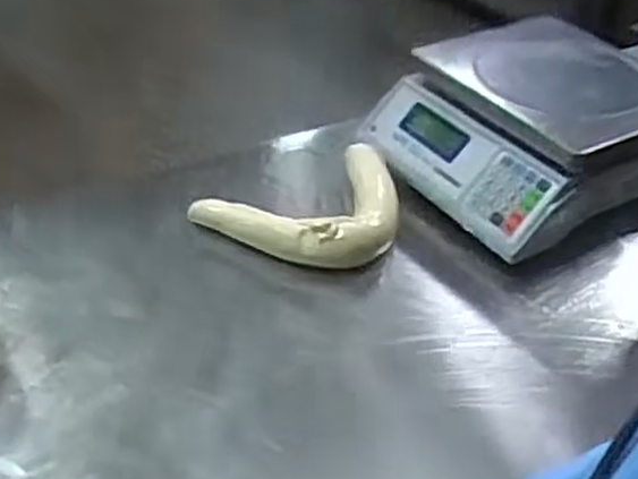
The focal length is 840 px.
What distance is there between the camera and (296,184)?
102.7 centimetres

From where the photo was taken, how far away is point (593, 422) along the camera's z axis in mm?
735

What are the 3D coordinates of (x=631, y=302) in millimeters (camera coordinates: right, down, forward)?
(301, 61, 817)

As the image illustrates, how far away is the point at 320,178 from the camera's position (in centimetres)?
103.3

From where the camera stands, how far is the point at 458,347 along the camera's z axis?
0.78 m

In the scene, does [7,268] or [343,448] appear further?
[7,268]

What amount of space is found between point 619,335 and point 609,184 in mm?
155

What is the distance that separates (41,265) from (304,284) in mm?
297

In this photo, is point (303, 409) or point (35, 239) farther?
point (35, 239)

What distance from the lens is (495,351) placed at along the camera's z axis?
0.77 metres

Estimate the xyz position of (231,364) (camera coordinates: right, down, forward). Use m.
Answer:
(-0.079, 0.113, 0.763)

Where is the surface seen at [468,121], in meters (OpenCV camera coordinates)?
(0.167, -0.132, 0.939)

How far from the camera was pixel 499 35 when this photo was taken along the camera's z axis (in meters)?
1.02

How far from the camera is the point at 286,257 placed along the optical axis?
86.5cm

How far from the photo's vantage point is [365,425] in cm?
71.8

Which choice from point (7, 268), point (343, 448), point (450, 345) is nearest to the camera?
point (343, 448)

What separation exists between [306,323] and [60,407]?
0.23 metres

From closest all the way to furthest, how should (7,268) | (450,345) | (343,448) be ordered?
1. (343,448)
2. (450,345)
3. (7,268)

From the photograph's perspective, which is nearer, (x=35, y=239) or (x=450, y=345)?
(x=450, y=345)

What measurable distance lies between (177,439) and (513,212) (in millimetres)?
416

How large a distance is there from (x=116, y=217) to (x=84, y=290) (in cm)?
11.0

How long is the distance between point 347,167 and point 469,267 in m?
0.24

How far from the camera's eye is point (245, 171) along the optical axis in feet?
3.31
